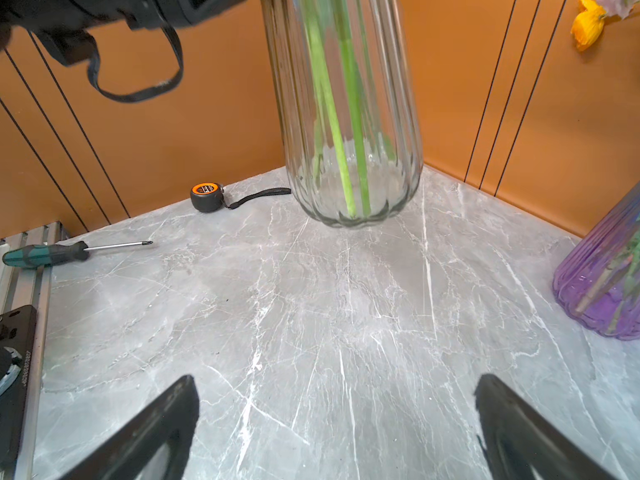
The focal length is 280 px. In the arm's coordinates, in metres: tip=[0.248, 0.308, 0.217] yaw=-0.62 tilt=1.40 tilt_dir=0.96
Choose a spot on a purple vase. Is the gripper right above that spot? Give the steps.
Purple vase: at (623, 280)
Going straight down, the gripper lands: below the picture
Gap right in the picture ≈ 0.306 m
Gap up in the picture ≈ 0.162 m
Picture right, in the arm's axes = (cos(yaw), sin(yaw)) = (cos(-0.62), sin(-0.62)) = (0.814, -0.581)
Picture up, in the arm's axes = (-sin(yaw), cos(yaw)) = (0.581, 0.814)
Move = gap right × picture right + gap up × picture up = 0.306 × (0.814, -0.581) + 0.162 × (0.581, 0.814) = (0.343, -0.046) m
New position = tip + move = (0.248, 0.308) + (0.343, -0.046) = (0.591, 0.262) m
Length of the move = √(0.343² + (-0.046)²) = 0.346 m
Lined up (within 0.02 m)? 0.346 ≥ 0.02, so no
